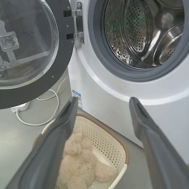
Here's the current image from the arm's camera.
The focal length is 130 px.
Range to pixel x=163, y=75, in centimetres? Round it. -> 36 centimetres
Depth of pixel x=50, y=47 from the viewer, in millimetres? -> 454 millimetres
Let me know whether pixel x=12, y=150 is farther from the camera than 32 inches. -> no
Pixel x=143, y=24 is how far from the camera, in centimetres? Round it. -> 66 centimetres
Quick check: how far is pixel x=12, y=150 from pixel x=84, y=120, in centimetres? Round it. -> 36 centimetres
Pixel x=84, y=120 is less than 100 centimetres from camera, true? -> yes
